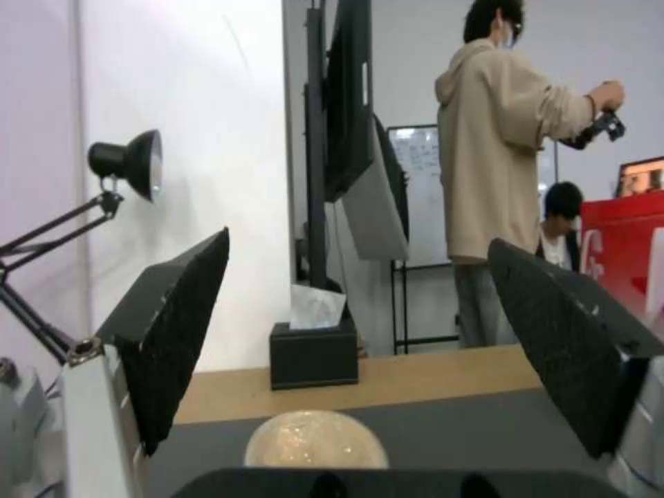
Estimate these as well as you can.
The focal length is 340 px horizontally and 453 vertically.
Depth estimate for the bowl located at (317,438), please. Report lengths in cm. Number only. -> 44.7
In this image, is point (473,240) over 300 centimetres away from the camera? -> no
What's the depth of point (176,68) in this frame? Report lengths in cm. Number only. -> 89.3
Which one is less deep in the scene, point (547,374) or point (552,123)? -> point (547,374)
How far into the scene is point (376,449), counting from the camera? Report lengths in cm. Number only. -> 37.9
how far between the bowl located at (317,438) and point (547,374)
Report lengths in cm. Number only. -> 38.1
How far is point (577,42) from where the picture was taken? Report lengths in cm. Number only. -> 321.7
